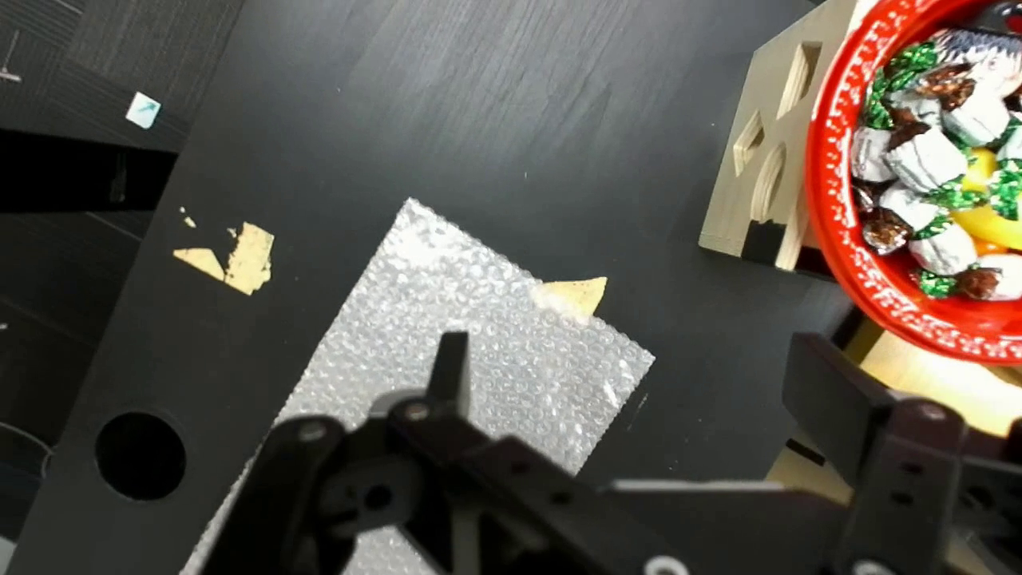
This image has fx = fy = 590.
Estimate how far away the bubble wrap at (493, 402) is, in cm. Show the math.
Real span ≈ 21.5 cm
Opposite edges: (342, 308), (585, 460)
Span in the image = sqrt((585 - 342)^2 + (460 - 308)^2) = 287 px
Distance = focal length * real span / span in the image = 590 * 21.5 / 287 = 44.2 cm
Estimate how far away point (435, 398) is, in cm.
12.4
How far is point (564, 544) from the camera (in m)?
0.075
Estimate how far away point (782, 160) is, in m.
0.294
